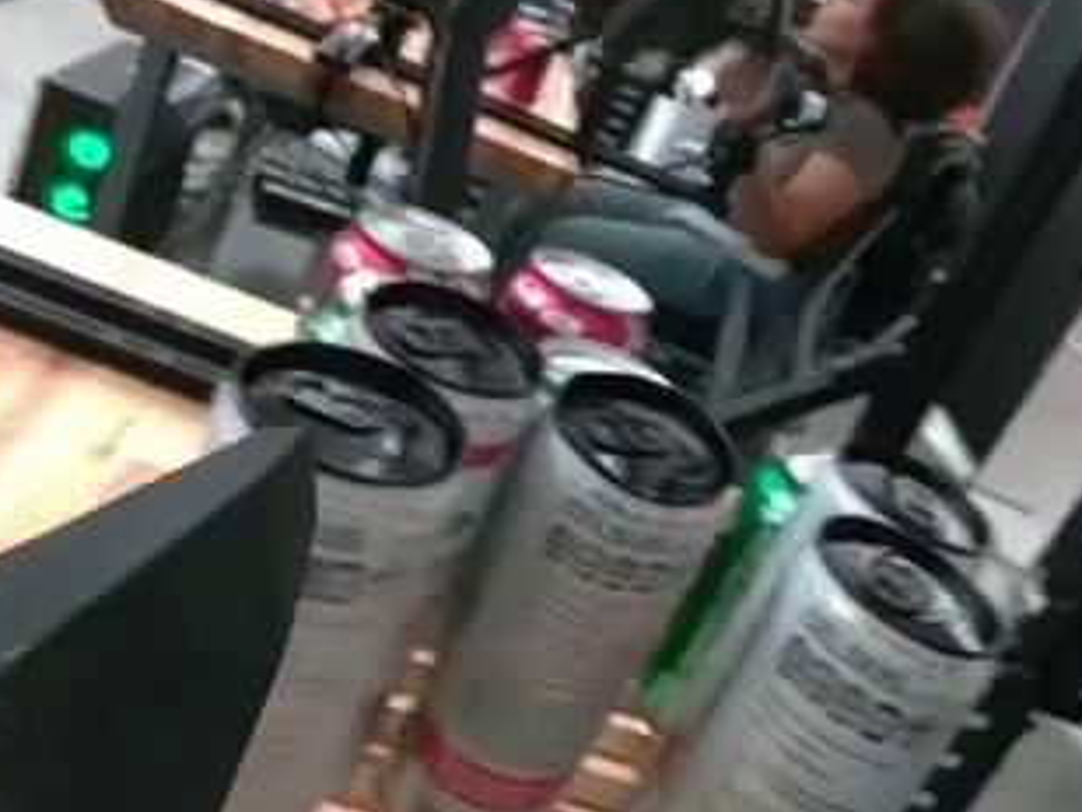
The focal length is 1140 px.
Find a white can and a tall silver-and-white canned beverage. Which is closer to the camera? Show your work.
White can: pixel (432, 327), depth ≈ 30.5 cm
Tall silver-and-white canned beverage: pixel (859, 680), depth ≈ 27.1 cm
Comparison: 27.1 < 30.5
Closer to the camera: tall silver-and-white canned beverage
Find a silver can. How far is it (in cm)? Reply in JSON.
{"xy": [884, 484], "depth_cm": 34.0}
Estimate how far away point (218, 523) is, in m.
0.086
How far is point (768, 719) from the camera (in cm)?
28.3
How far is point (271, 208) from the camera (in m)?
2.802
